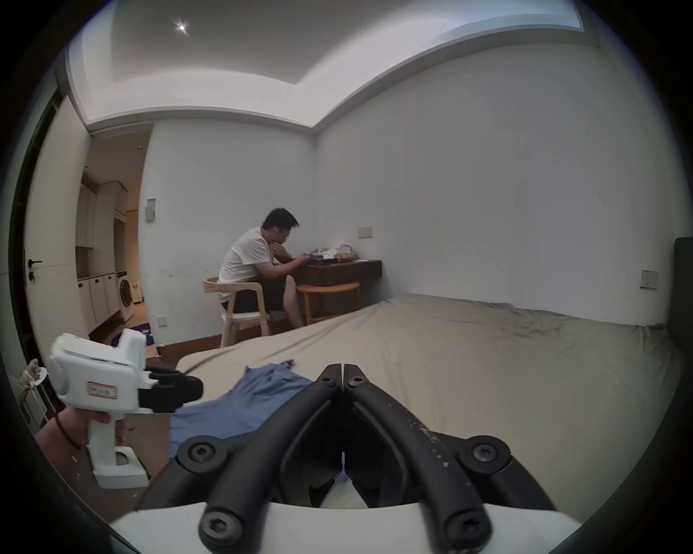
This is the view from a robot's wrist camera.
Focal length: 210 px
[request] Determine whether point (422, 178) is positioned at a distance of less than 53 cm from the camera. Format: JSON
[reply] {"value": false}
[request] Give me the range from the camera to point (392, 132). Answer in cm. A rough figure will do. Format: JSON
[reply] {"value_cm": 138}
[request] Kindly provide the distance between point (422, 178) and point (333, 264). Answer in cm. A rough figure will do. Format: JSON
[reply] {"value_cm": 89}
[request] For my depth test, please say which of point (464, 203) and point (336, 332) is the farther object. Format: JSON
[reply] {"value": "point (464, 203)"}
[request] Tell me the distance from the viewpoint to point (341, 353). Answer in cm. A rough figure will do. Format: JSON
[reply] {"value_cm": 69}
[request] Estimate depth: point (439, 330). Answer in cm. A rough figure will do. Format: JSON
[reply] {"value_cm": 80}
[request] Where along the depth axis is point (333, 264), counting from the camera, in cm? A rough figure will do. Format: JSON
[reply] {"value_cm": 145}
